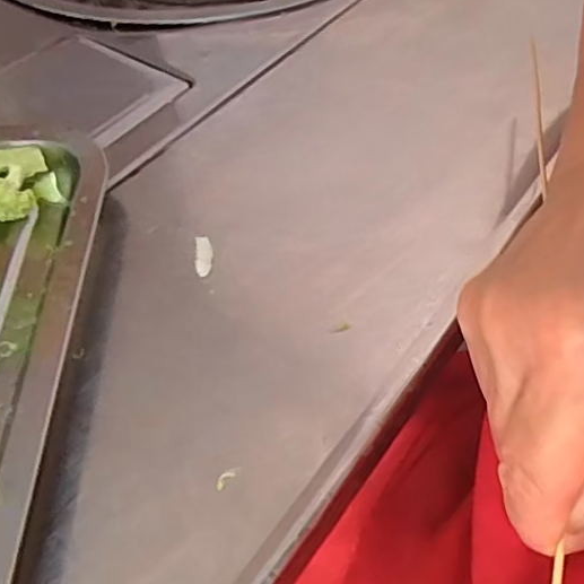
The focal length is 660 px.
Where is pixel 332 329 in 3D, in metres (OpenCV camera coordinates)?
(0.017, 0.015, 0.268)

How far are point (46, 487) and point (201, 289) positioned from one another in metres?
0.095

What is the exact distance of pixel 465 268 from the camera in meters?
0.283

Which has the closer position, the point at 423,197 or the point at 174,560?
the point at 174,560

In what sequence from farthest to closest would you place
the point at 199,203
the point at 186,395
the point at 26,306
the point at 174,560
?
the point at 199,203 → the point at 26,306 → the point at 186,395 → the point at 174,560

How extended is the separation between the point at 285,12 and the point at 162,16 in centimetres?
7.5

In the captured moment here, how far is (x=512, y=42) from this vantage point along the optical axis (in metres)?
0.383

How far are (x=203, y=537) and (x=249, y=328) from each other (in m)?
0.082

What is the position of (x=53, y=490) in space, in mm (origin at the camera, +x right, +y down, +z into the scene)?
(-80, 67, 234)

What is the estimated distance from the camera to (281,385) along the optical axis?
0.255m

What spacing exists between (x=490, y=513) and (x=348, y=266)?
117mm

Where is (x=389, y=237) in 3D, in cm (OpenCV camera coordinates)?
(4.4, -2.5, 29.5)

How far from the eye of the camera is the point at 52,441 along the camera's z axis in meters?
0.244

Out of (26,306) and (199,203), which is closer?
(26,306)

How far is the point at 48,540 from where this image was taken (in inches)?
8.83

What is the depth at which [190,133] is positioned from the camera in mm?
345

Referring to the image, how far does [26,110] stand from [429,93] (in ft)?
0.725

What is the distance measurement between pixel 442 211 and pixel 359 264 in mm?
51

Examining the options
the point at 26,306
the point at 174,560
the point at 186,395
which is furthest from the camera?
the point at 26,306

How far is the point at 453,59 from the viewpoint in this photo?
1.238 feet

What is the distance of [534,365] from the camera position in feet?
0.521

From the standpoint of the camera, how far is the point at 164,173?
325mm

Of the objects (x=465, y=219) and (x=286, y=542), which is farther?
(x=465, y=219)
